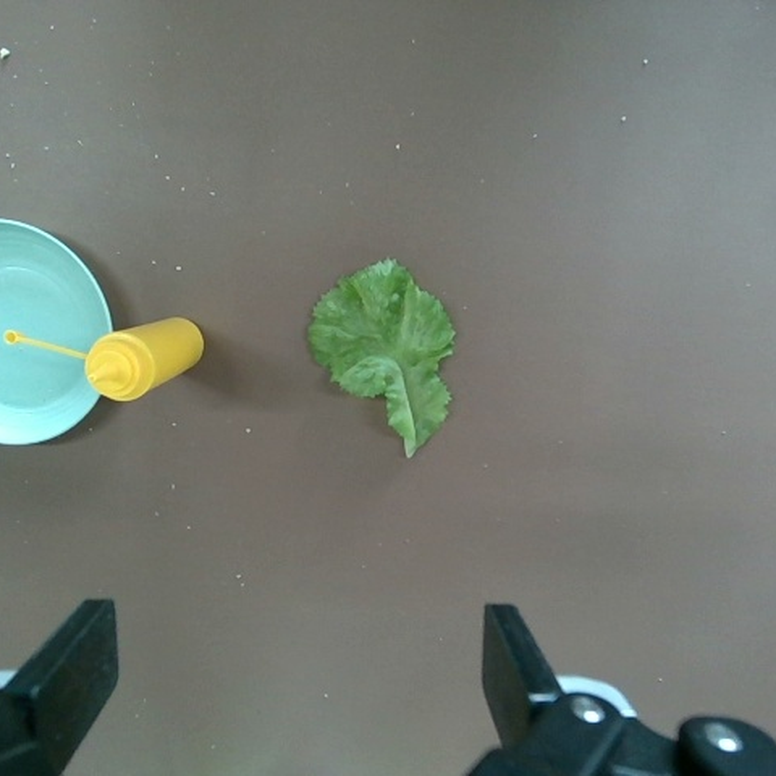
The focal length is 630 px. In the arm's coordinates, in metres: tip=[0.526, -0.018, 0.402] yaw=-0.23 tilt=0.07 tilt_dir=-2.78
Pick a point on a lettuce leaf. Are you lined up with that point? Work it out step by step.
Lettuce leaf: at (380, 332)
Spot straight below the gripper: (356, 392)
Gap right in the image: about 0.021 m
Gap up in the image: about 0.049 m
Image right, in the arm's axes = (cos(yaw), sin(yaw)) = (cos(-0.23), sin(-0.23)) = (0.974, -0.228)
Image up, in the arm's axes = (-sin(yaw), cos(yaw)) = (0.228, 0.974)
Move = gap right * image right + gap up * image up = 0.021 * (0.974, -0.228) + 0.049 * (0.228, 0.974) = (0.032, 0.043) m
Goal = tip + move = (0.526, -0.018) + (0.032, 0.043) = (0.558, 0.025) m
Distance to move = sqrt(0.032^2 + 0.043^2) = 0.054 m
Lined up (within 0.02 m)? 0.054 >= 0.02, so no
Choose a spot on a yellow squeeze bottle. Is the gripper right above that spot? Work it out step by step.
Yellow squeeze bottle: at (128, 362)
Spot straight below the gripper: (356, 392)
Gap right in the image: about -0.147 m
Gap up in the image: about 0.040 m
Image right, in the arm's axes = (cos(yaw), sin(yaw)) = (cos(-0.23), sin(-0.23)) = (0.974, -0.228)
Image up, in the arm's axes = (-sin(yaw), cos(yaw)) = (0.228, 0.974)
Move = gap right * image right + gap up * image up = -0.147 * (0.974, -0.228) + 0.040 * (0.228, 0.974) = (-0.134, 0.072) m
Goal = tip + move = (0.526, -0.018) + (-0.134, 0.072) = (0.392, 0.054) m
Distance to move = sqrt((-0.134)^2 + 0.072^2) = 0.152 m
Lined up (within 0.02 m)? 0.152 >= 0.02, so no
